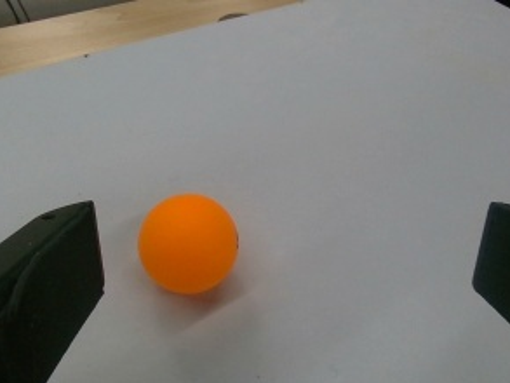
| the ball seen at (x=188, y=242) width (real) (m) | 0.039 |
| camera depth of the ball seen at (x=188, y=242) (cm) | 14.2 |
